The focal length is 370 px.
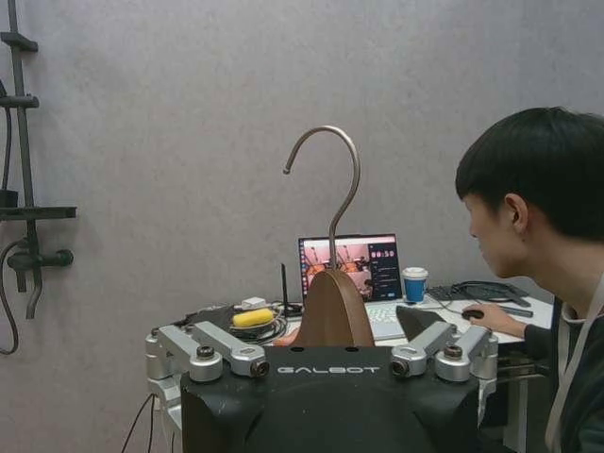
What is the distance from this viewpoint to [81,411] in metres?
1.346

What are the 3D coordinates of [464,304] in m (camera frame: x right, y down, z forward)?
(0.570, 0.258, 1.265)

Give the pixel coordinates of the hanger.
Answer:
[329,308]

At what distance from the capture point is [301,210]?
1.386 m

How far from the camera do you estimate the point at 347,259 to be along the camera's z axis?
123.4 centimetres

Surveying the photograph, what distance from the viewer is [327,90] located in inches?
53.54

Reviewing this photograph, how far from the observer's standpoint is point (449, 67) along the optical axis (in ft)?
4.624

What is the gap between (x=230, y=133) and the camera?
133.0 centimetres

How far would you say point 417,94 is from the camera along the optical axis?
140.4 centimetres

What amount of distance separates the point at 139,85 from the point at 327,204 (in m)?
0.787

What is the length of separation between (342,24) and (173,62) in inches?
24.52

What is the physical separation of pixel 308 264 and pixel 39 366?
3.401 ft

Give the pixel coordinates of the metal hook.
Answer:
[357,170]

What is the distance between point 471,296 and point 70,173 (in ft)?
4.849

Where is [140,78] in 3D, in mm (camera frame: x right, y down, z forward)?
(-548, -522, 1276)

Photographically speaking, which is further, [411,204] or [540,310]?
[411,204]

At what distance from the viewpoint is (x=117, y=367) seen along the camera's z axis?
4.426 feet
